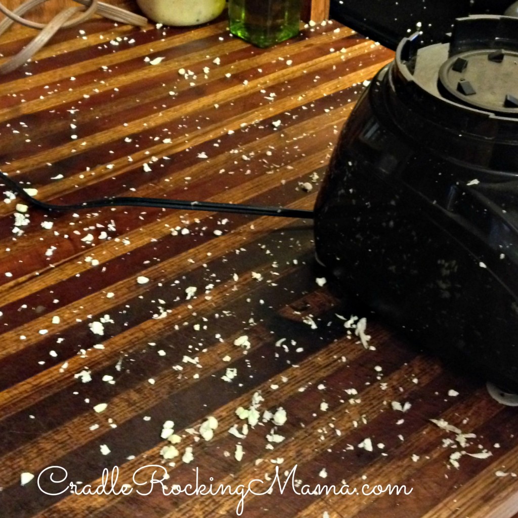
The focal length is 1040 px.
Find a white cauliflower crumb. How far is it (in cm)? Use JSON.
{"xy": [362, 332], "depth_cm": 64.3}
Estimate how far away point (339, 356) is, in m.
0.632
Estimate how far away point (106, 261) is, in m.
0.692
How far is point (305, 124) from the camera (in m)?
0.818
